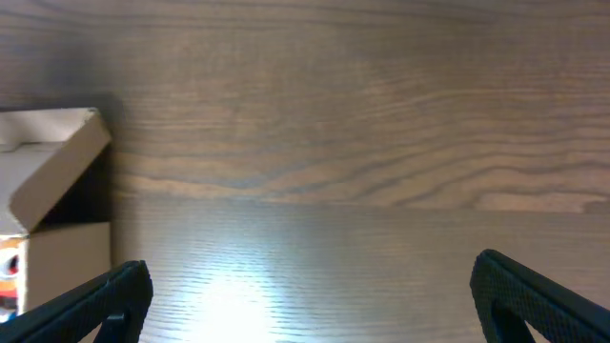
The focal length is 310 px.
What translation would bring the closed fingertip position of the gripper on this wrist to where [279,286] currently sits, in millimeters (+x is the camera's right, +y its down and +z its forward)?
(-24, 90, 238)

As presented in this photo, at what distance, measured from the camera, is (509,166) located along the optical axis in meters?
0.31

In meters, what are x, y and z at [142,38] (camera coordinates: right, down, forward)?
(-0.188, -0.155, 0.360)

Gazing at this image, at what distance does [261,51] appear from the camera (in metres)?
0.34

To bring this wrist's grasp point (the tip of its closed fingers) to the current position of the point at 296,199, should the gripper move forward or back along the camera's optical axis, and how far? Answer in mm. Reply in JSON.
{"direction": "forward", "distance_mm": 239}

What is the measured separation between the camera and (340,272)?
32.6cm

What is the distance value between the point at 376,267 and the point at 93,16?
17.21 inches

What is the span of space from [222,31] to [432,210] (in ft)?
0.99

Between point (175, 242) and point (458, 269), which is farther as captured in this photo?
point (175, 242)

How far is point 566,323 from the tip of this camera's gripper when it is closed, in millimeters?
63

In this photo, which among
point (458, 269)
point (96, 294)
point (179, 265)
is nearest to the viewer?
point (96, 294)

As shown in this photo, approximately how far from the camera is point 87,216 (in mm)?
360

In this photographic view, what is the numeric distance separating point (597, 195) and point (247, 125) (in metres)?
0.36

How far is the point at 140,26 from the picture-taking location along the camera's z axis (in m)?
0.36

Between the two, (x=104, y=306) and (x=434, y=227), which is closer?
(x=104, y=306)

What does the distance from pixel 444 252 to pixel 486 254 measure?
0.839ft

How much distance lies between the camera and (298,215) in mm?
333

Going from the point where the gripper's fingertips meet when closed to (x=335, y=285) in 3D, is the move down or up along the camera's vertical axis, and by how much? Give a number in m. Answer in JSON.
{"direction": "down", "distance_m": 0.087}

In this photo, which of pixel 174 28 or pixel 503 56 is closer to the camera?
pixel 503 56

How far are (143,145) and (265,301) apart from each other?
8.84 inches

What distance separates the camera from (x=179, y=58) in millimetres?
355

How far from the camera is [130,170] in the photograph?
35.7cm

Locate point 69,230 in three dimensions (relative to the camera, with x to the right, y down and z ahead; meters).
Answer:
(-0.229, 0.059, 0.301)

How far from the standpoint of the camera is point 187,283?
13.54 inches

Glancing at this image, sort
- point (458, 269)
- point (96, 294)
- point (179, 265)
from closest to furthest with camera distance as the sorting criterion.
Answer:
point (96, 294) → point (458, 269) → point (179, 265)

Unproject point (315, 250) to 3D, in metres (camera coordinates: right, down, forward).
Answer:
(0.014, 0.085, 0.329)

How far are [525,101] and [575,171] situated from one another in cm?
8.4
